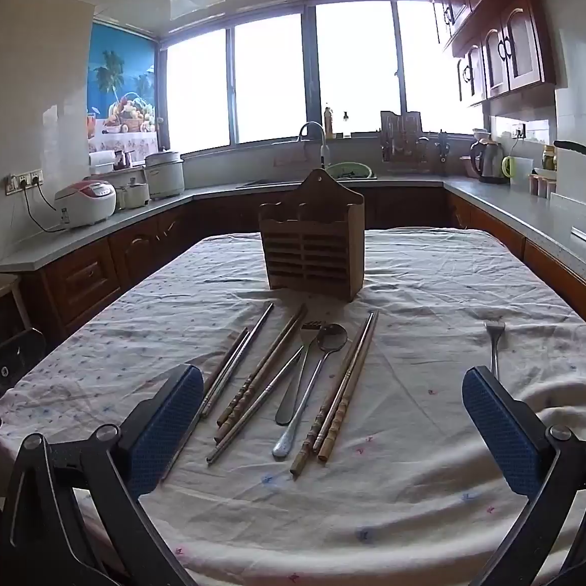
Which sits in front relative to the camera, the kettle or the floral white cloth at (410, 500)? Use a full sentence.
In the depth comparison of the kettle and the floral white cloth at (410, 500), the closer one is the floral white cloth.
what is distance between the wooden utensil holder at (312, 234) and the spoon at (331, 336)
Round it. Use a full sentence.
Measured point to point, the wooden utensil holder at (312, 234) and the spoon at (331, 336) are 0.15 m apart.
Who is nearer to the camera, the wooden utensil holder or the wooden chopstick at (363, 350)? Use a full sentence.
Between the wooden utensil holder and the wooden chopstick at (363, 350), the lens is nearest to the wooden chopstick.
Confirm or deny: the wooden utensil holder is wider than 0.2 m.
no
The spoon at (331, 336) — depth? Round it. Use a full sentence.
Seen from the camera, the spoon at (331, 336) lies at a depth of 0.35 m.
